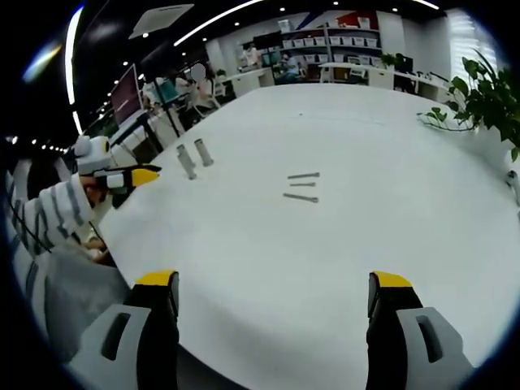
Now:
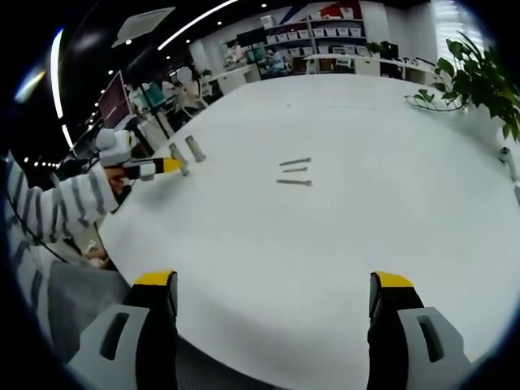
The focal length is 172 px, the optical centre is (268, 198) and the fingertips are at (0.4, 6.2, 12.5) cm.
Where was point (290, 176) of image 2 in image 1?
[297, 190]
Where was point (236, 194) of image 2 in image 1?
[241, 203]
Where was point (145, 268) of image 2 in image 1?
[146, 268]
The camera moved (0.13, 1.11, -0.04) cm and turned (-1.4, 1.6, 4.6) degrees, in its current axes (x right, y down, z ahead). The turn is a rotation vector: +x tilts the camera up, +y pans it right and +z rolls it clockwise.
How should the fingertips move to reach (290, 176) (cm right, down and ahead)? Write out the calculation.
Same point in image 1: (297, 190)
Lens distortion: small
With the camera's turn undone = (297, 190) rotated by (1.4, -1.6, -4.6) degrees = (291, 184)
Disparity in y = 184 - 176 = 8 px, too small to triangulate
Estimated depth ≈ 26.3 cm
Right of the camera = (x - centre x) · depth / focal length = (290 - 268) · 26.3 / 172 = 3.4 cm
Down from the camera = (y - centre y) · depth / focal length = (176 - 198) · 26.3 / 172 = -3.4 cm
Offset = (right, down, depth) - fingertips = (3.4, -3.4, 26.3) - (0.4, 6.2, 12.5) = (3.0, -9.6, 13.8) cm
Between the fingers? no
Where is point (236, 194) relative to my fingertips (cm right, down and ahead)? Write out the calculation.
Same point in image 1: (241, 203)
Lens distortion: small
With the camera's turn undone = (241, 203) rotated by (1.4, -1.6, -4.6) degrees = (236, 201)
Disparity in y = 201 - 194 = 7 px, too small to triangulate
Estimated depth ≈ 26.7 cm
Right of the camera = (x - centre x) · depth / focal length = (236 - 268) · 26.7 / 172 = -5.0 cm
Down from the camera = (y - centre y) · depth / focal length = (194 - 198) · 26.7 / 172 = -0.6 cm
Offset = (right, down, depth) - fingertips = (-5.0, -0.6, 26.7) - (0.4, 6.2, 12.5) = (-5.4, -6.8, 14.2) cm
Between the fingers? no
